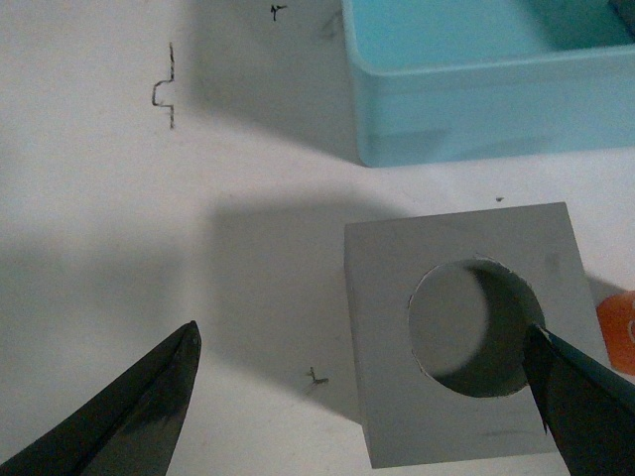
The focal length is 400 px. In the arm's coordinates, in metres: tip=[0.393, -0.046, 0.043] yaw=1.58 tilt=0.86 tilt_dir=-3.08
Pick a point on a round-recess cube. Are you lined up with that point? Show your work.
Round-recess cube: pixel (388, 297)
Going straight down, the gripper lands at: (341, 358)
Gap right in the picture ≈ 0.016 m
Gap up in the picture ≈ 0.017 m
Picture right, in the arm's axes = (cos(yaw), sin(yaw)) = (cos(1.58), sin(1.58)) = (-0.009, 1.000)
Picture up, in the arm's axes = (-sin(yaw), cos(yaw)) = (-1.000, -0.009)
Move = gap right × picture right + gap up × picture up = 0.016 × (-0.009, 1.000) + 0.017 × (-1.000, -0.009) = (-0.017, 0.016) m
New position = tip + move = (0.393, -0.046) + (-0.017, 0.016) = (0.376, -0.030) m
Length of the move = √((-0.017)² + 0.016²) = 0.023 m
Lined up (within 0.02 m)? 0.023 ≥ 0.02, so no
